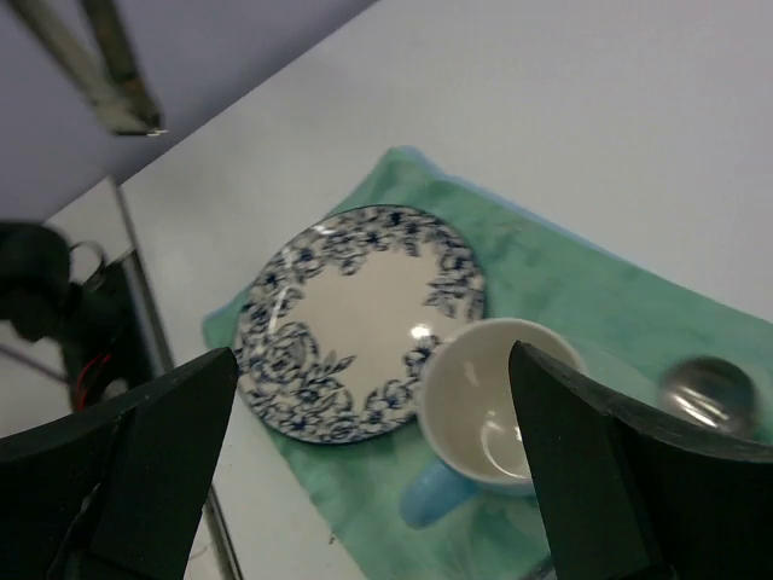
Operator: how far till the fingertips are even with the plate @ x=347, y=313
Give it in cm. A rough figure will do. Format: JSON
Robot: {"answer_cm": 16}
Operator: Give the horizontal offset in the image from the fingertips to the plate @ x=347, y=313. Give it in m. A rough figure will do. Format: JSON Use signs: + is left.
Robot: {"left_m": 0.03}
